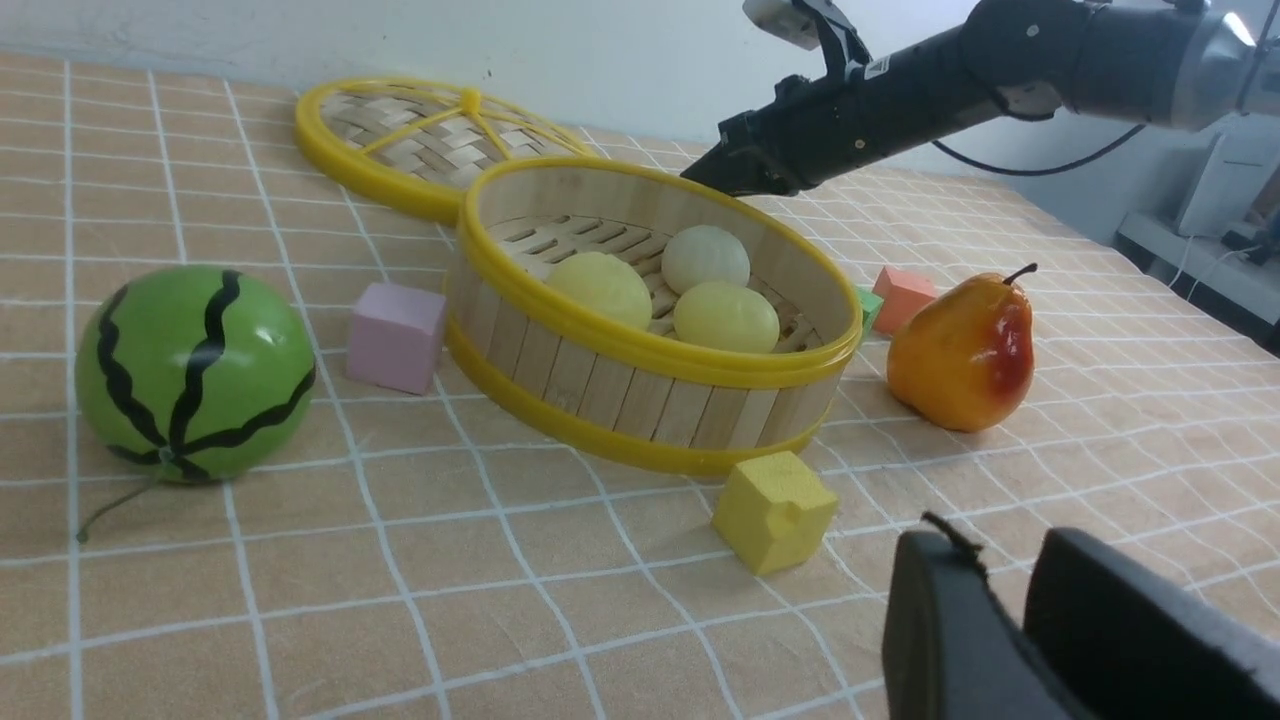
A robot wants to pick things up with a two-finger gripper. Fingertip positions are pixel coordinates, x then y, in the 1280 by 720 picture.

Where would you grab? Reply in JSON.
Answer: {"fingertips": [[335, 312], [421, 411]]}

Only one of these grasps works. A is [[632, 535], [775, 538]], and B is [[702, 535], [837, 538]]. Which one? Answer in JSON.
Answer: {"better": "B", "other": "finger_hits_object"}

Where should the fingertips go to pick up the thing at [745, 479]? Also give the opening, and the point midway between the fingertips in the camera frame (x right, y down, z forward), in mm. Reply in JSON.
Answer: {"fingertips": [[700, 491], [837, 560]], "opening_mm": 66, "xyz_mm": [54, 68, 397]}

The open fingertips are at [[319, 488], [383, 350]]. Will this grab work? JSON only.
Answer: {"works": false, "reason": "misses"}

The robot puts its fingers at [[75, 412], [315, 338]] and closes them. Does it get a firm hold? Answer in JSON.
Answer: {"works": true}

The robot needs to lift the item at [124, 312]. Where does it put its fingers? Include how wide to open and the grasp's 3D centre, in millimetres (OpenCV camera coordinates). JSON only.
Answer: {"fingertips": [[57, 395], [318, 341]], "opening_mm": 90, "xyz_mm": [-156, -2, 319]}

